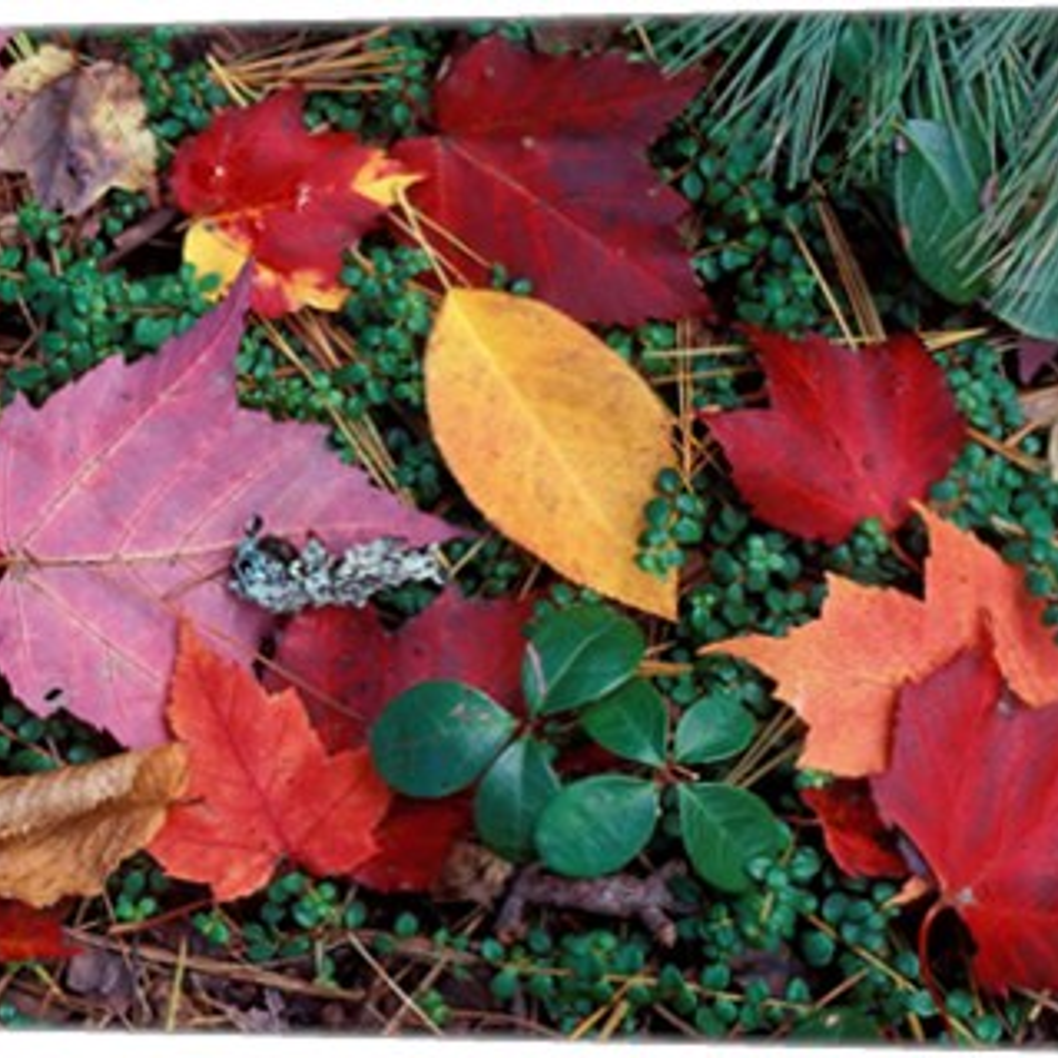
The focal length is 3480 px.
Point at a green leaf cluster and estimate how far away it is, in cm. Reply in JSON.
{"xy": [595, 800], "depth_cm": 70.4}
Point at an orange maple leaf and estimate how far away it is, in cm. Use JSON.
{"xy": [910, 648], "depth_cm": 70.6}
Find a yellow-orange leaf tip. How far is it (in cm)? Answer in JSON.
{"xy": [552, 439], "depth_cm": 71.4}
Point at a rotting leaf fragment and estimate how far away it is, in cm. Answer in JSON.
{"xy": [11, 820], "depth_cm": 72.3}
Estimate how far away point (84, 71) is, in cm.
73.3
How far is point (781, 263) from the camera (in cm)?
71.5
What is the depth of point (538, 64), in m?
0.718
